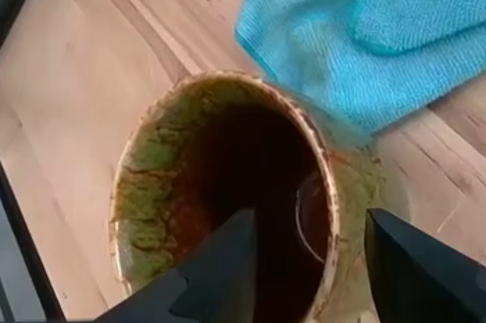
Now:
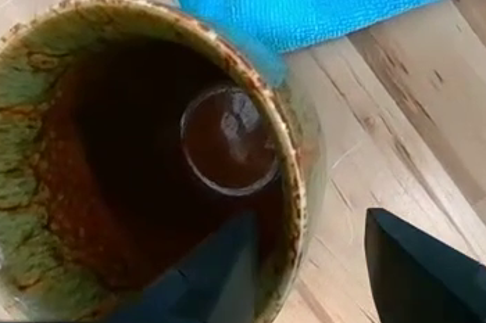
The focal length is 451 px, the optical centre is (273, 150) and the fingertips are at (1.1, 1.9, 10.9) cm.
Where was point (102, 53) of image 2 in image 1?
[207, 127]
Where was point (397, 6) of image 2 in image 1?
[465, 71]
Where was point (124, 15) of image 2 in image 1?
[211, 87]
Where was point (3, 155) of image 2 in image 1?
[143, 208]
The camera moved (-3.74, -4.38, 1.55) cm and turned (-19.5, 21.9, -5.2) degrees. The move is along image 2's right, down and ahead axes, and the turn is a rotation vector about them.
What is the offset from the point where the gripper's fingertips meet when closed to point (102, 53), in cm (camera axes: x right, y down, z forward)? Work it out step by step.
Same point in image 1: (207, 127)
Lens distortion: small
With the camera's turn undone = (207, 127) rotated by (19.5, -21.9, 5.2) degrees = (4, -72)
Parallax in y = -72 - 53 = -125 px
Pixels from centre = -72 - 150 = -222 px
Depth = (focal length × move down - pixels from centre × move ahead) / parallax = (451 × (-4.38) - (-222) × 1.55) / (-125) = (-1975.38 - (-344.1)) / (-125) = -1631.28 / (-125) = 13.1 cm
Right of the camera = (x - centre x) × depth / focal length = (102 - 273) × 13.1 / 451 = -5.0 cm
Down from the camera = (y - centre y) × depth / focal length = (53 - 150) × 13.1 / 451 = -2.8 cm
Offset = (right, down, depth) - fingertips = (-5.0, -2.8, 13.1) - (1.1, 1.9, 10.9) = (-6.1, -4.7, 2.2) cm
Would closing now pinch that exact spot? no
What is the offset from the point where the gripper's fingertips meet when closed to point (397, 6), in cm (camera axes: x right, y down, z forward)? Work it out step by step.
Same point in image 1: (465, 71)
Lens distortion: small
With the camera's turn undone = (465, 71) rotated by (19.5, -21.9, 5.2) degrees = (305, -79)
Parallax in x = 305 - 397 = -92 px
Pixels from centre = 305 - 273 = 32 px
Depth = (focal length × move right - pixels from centre × move ahead) / parallax = (451 × (-3.74) - 32 × 1.55) / (-92) = (-1686.74 - 49.6) / (-92) = -1736.34 / (-92) = 18.9 cm
Right of the camera = (x - centre x) × depth / focal length = (397 - 273) × 18.9 / 451 = 5.2 cm
Down from the camera = (y - centre y) × depth / focal length = (6 - 150) × 18.9 / 451 = -6.0 cm
Offset = (right, down, depth) - fingertips = (5.2, -6.0, 18.9) - (1.1, 1.9, 10.9) = (4.1, -7.9, 8.0) cm
Would closing now pinch that exact spot? no
